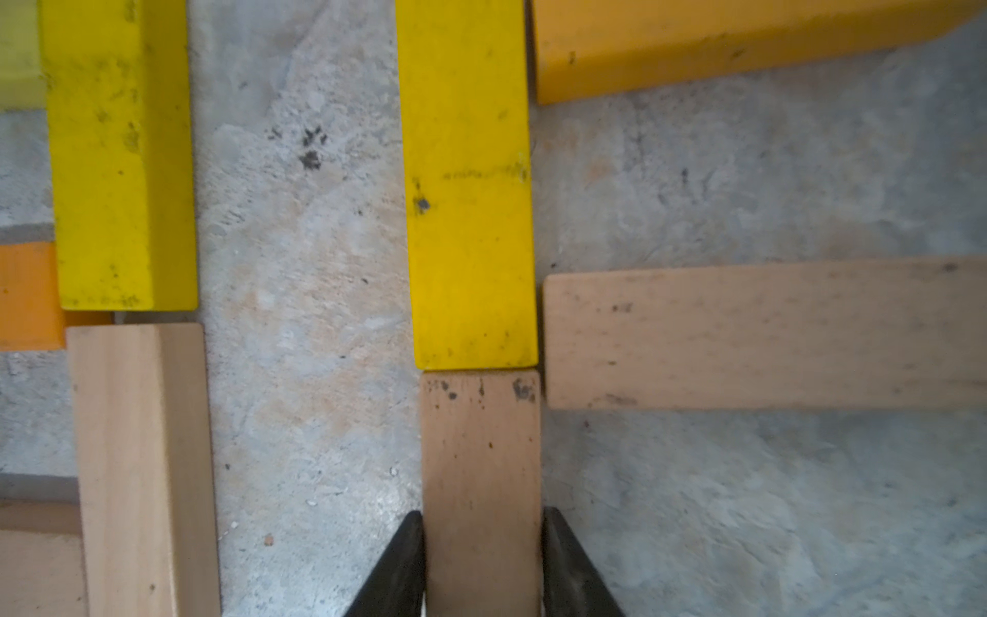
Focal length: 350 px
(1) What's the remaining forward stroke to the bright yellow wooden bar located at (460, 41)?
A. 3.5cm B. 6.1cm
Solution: A.
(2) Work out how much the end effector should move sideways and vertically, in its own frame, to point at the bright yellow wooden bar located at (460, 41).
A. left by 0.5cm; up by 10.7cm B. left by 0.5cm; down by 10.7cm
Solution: A.
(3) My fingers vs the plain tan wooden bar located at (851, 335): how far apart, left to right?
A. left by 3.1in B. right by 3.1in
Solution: B.
